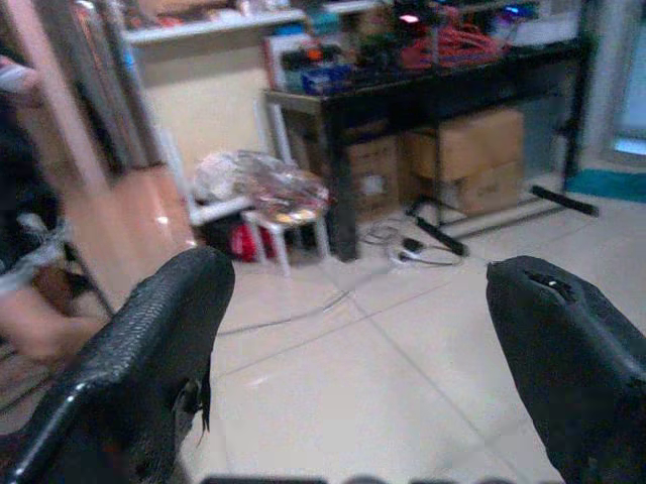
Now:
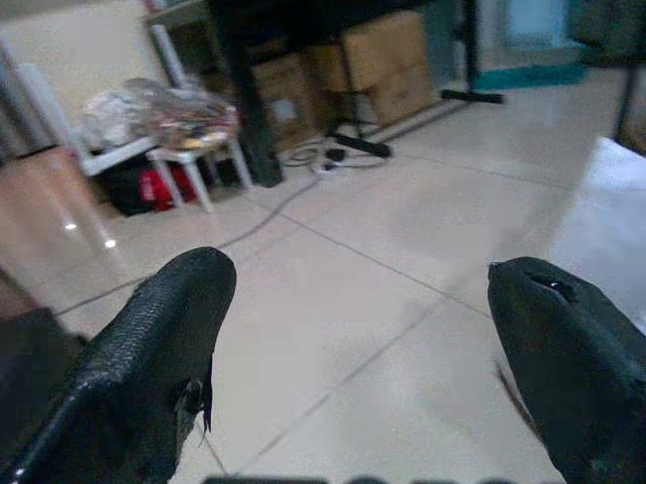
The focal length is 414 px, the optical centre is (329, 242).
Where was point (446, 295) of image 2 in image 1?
[487, 441]
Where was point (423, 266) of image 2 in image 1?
[471, 400]
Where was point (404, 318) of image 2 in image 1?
[441, 454]
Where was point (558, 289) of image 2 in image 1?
on the gripper
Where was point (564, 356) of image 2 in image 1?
on the gripper
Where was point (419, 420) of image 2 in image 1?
out of view
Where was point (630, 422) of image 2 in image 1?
on the gripper
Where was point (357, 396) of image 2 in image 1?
out of view
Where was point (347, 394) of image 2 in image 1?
out of view
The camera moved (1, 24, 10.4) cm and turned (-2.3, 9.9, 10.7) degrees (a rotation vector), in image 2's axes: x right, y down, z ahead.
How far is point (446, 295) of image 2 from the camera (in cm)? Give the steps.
Match in image 1: (487, 441)
Lens distortion: small
Without the rotation = (487, 441) rotated by (2.3, -9.9, -10.7) degrees = (438, 387)
Shift in y = 387 - 295 = 92 px
Pixels from centre = 387 - 242 = 145 px
Depth = (focal length · move down - pixels from centre · move ahead) / shift = (414 · 24 - 145 · 10.4) / 92 = (9936 - 1508) / 92 = 8428 / 92 = 91.6 cm
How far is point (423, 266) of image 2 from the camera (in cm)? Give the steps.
Match in image 1: (471, 400)
Lens distortion: small
Without the rotation = (471, 400) rotated by (2.3, -9.9, -10.7) degrees = (417, 354)
Shift in y = 354 - 266 = 88 px
Pixels from centre = 354 - 242 = 112 px
Depth = (focal length · move down - pixels from centre · move ahead) / shift = (414 · 24 - 112 · 10.4) / 88 = (9936 - 1164.8) / 88 = 8771.2 / 88 = 99.7 cm
